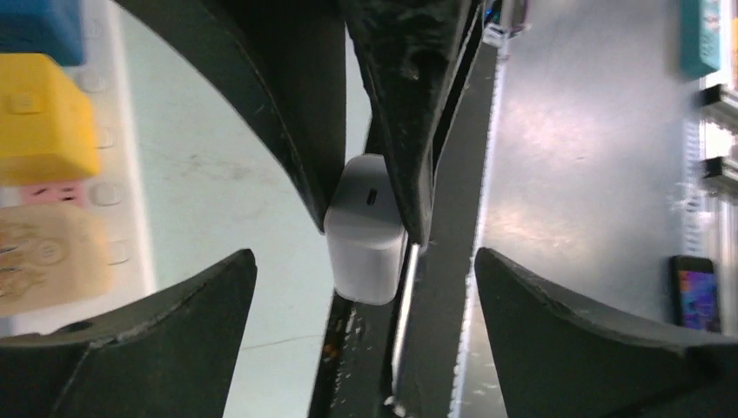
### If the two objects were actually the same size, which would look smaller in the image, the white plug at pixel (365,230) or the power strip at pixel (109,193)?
the power strip

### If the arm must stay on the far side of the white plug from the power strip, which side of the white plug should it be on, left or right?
right

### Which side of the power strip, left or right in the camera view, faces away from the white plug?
left

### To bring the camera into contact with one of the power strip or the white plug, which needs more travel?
the power strip

